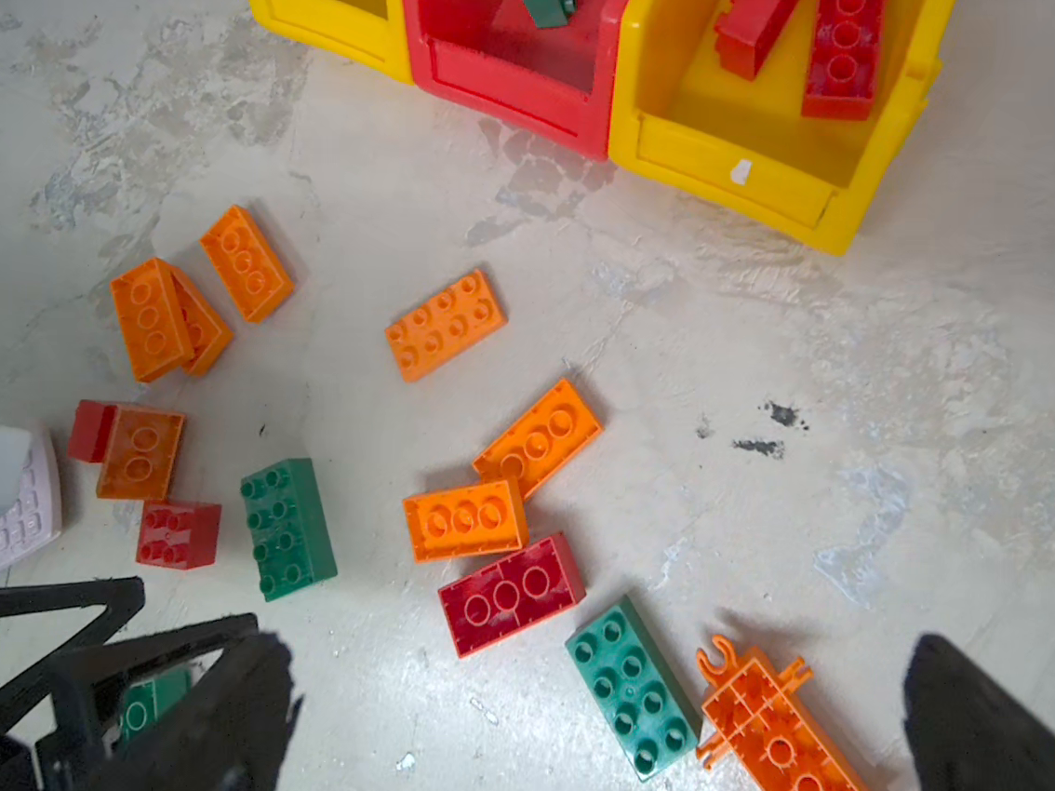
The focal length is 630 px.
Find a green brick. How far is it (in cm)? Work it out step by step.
Location: (653, 718)
Endpoints: (600, 709), (670, 667)
Span in pixels = √((670 - 600)² + (709 - 667)²) = 82 px
Physical span ≈ 3.6 cm
Distance = focal length × physical span / span in pixels = 630 × 3.6 / 82 = 27.7 cm
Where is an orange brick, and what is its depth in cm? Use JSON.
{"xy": [461, 520], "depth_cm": 31.9}
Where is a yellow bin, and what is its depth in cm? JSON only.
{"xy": [678, 133], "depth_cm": 28.6}
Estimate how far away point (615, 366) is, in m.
0.33
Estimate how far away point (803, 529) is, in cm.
29.3
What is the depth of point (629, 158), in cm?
30.0
